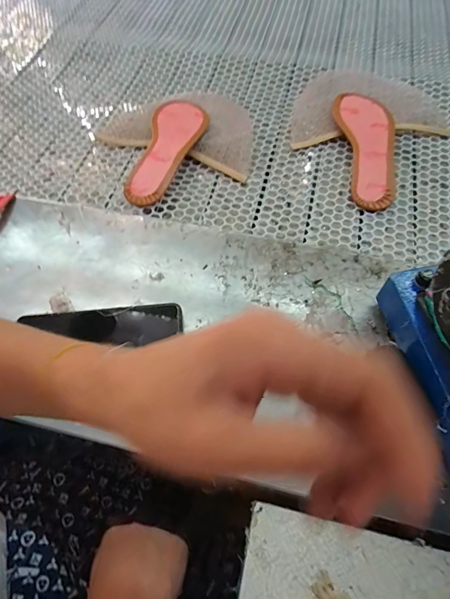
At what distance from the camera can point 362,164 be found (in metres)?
0.518

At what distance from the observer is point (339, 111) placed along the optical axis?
56.6 cm

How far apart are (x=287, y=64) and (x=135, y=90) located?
25.8 cm

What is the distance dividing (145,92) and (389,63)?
16.48 inches

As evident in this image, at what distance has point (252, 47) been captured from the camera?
68.0 cm

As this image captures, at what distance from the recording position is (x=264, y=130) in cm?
57.6

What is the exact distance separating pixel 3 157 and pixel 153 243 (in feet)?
0.986

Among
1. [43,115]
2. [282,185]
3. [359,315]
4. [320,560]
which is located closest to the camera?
[320,560]

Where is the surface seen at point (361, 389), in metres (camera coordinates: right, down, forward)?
(0.045, 0.030, 0.128)

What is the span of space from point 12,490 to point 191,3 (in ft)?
2.983

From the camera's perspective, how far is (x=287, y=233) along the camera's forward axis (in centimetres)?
47.1

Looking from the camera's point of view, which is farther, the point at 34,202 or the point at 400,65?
the point at 400,65

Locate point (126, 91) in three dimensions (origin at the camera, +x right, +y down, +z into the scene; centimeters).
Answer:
(-16.3, -34.6, 64.0)

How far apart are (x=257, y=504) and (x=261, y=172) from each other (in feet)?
1.337

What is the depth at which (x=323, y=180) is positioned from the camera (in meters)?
0.522

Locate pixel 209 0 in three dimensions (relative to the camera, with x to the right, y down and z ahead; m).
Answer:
(-0.032, -0.617, 0.797)

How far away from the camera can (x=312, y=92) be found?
0.620 m

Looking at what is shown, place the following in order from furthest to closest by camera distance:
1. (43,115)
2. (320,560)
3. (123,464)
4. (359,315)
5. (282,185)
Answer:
(43,115) > (282,185) > (123,464) > (359,315) > (320,560)

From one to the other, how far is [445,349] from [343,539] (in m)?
0.169

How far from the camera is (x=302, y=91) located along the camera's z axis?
2.048ft

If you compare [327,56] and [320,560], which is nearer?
[320,560]

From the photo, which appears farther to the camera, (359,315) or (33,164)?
(33,164)

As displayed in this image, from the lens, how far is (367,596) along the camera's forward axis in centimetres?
27.8
